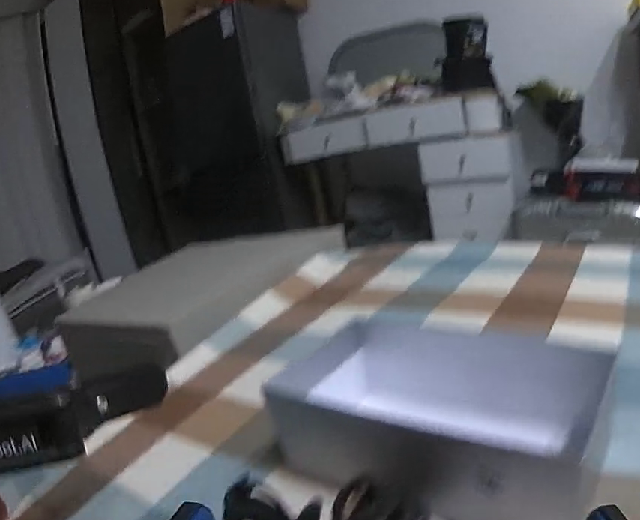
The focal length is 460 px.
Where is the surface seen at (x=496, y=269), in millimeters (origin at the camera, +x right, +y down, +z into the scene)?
(218, 6, 549)

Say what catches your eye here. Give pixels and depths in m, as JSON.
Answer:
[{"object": "open box", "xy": [436, 450], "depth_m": 0.186}]

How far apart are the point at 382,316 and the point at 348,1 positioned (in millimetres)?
2168

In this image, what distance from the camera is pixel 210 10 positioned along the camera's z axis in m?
1.969

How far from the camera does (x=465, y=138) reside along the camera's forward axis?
5.362ft

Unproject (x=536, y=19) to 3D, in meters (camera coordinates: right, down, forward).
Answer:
(0.870, -1.147, 1.716)

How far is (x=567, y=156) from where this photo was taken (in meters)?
1.717

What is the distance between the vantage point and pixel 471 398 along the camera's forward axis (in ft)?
0.911

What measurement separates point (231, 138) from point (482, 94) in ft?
3.742

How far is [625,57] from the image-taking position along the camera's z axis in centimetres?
156.5

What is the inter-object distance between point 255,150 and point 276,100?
27.6 cm

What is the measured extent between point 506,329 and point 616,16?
6.387ft

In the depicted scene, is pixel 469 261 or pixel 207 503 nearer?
pixel 207 503

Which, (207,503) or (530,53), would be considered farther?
(530,53)

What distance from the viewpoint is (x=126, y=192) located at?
2748 mm

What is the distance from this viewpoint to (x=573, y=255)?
21.48 inches

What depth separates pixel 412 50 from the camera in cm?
199.3

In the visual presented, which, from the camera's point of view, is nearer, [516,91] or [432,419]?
[432,419]
